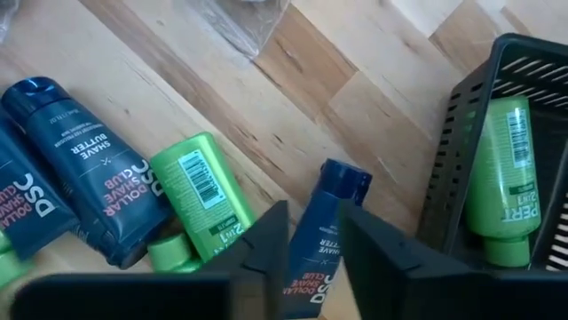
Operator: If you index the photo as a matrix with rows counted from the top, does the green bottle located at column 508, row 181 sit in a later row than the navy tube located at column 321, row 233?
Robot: No
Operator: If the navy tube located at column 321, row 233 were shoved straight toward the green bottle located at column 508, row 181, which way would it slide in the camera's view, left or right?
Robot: Right
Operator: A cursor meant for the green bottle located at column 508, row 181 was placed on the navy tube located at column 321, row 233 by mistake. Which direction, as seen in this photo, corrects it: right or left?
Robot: Right
